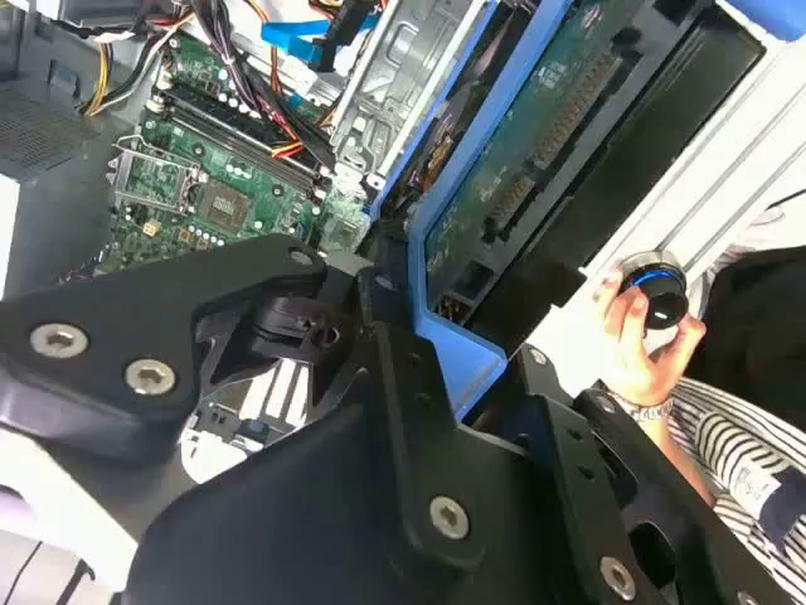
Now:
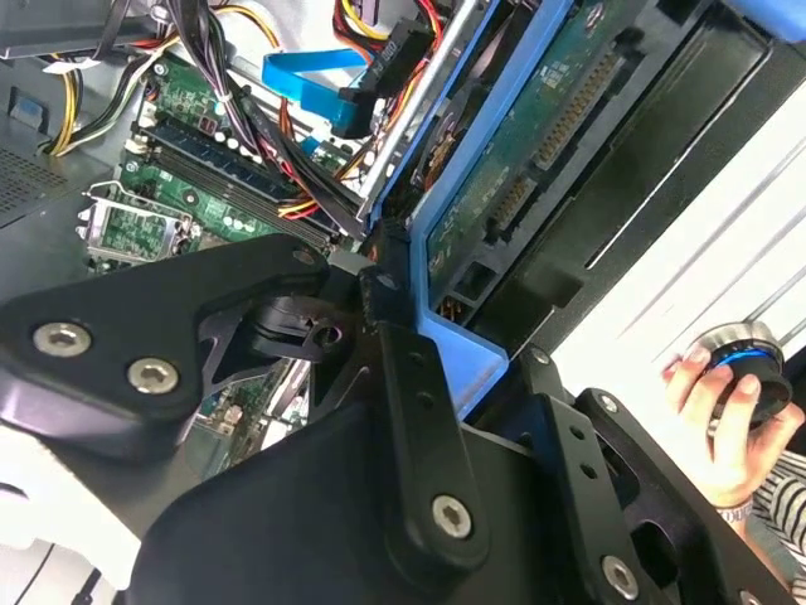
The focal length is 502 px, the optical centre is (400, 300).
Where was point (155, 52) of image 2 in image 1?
[171, 28]
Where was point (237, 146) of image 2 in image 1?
[237, 105]
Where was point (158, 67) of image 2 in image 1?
[172, 41]
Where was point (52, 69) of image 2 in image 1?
[100, 39]
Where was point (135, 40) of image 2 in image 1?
[156, 19]
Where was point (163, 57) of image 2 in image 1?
[176, 33]
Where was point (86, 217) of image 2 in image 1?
[114, 165]
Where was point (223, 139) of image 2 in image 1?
[225, 99]
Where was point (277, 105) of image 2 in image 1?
[268, 72]
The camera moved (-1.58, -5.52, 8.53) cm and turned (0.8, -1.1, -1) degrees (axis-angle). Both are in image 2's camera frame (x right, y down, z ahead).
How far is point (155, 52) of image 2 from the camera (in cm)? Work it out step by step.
In image 1: (171, 28)
Lens distortion: small
Corrected for the turn = (171, 28) rotated by (-0.8, 1.1, 1) degrees = (189, 35)
Parallax in x = 189 - 155 = 34 px
Pixels from centre = 189 - 400 = -211 px
Depth = (focal length * move right - pixels from centre * move ahead) / parallax = (502 * (-1.58) - (-211) * 8.53) / 34 = (-793.16 - (-1799.83)) / 34 = 1006.67 / 34 = 29.6 cm
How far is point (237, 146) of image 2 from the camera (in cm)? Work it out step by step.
In image 1: (237, 105)
Lens distortion: small
Corrected for the turn = (237, 105) rotated by (-0.8, 1.1, 1) degrees = (252, 111)
Parallax in y = 111 - 146 = -35 px
Pixels from centre = 111 - 300 = -189 px
Depth = (focal length * move down - pixels from centre * move ahead) / parallax = (502 * (-5.52) - (-189) * 8.53) / (-35) = (-2771.04 - (-1612.17)) / (-35) = -1158.87 / (-35) = 33.1 cm
